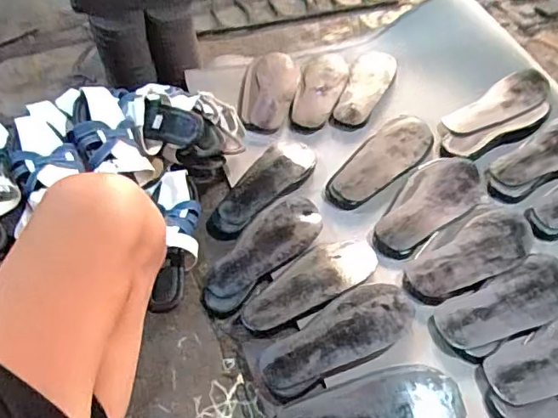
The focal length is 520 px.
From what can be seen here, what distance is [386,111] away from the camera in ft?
3.398

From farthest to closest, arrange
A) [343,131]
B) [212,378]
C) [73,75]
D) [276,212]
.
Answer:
[73,75], [343,131], [276,212], [212,378]

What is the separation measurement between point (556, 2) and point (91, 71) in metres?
1.156

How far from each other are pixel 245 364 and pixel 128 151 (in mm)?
375

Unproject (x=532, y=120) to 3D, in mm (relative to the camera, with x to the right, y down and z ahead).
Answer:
(495, -173, 1005)

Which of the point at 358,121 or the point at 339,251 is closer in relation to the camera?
the point at 339,251

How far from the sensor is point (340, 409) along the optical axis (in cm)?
64.6

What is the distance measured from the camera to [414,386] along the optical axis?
660 mm

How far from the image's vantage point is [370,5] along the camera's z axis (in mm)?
1314

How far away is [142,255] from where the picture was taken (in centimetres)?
47.5

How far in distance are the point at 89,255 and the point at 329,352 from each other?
0.372 m

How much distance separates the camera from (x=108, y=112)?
0.854 metres

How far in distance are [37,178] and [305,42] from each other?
71.5cm

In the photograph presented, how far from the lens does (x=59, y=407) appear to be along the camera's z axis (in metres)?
0.435

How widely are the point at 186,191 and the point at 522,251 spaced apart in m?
0.562

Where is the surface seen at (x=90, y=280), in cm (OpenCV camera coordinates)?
(-16.4, 6.3, 45.0)

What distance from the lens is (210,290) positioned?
2.627 ft

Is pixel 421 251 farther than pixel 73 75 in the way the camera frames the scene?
No

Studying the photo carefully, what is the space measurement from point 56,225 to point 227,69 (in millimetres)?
787

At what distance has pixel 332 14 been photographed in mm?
1310

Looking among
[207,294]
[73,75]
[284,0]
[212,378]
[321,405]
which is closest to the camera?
[321,405]

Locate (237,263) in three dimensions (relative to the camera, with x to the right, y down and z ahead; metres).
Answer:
(-0.066, 0.088, 0.824)

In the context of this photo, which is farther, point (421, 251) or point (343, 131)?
point (343, 131)
